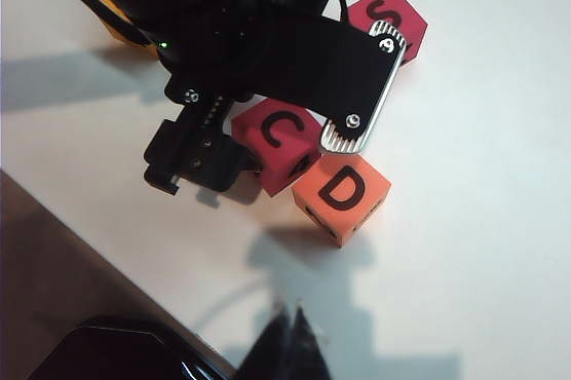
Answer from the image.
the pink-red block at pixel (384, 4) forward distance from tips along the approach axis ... 31.9cm
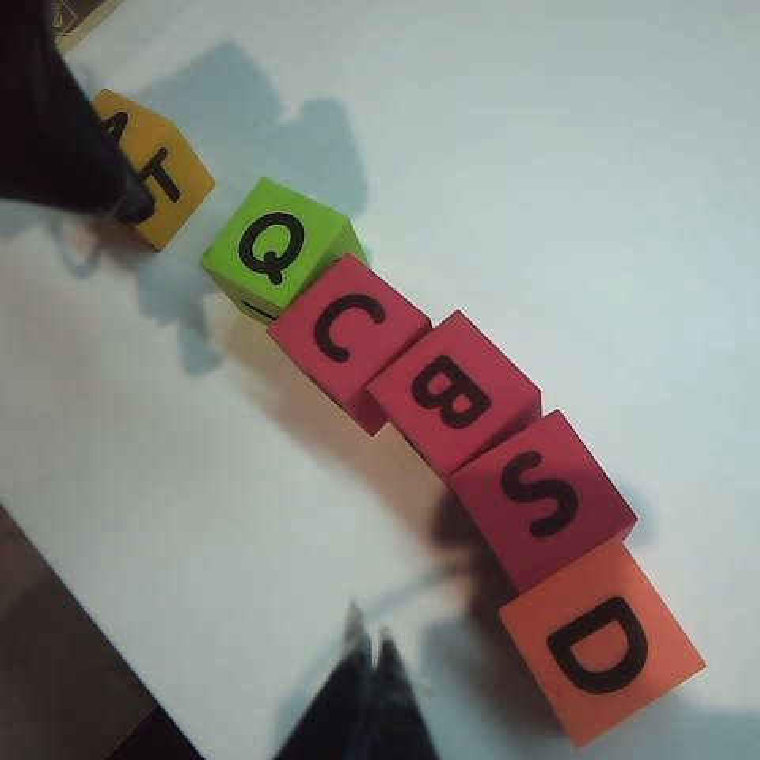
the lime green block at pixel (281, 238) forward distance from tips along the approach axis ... 24.5cm
